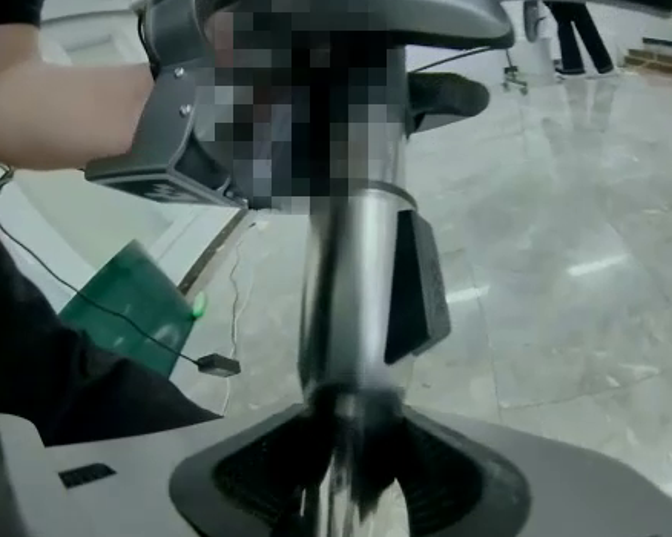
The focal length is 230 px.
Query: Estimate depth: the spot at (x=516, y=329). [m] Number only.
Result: 0.382
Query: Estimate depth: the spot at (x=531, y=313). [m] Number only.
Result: 0.382
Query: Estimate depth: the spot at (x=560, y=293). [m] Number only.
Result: 0.369
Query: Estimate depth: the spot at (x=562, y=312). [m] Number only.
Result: 0.344
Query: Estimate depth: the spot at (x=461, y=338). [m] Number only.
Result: 0.437
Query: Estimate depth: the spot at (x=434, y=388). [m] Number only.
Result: 0.392
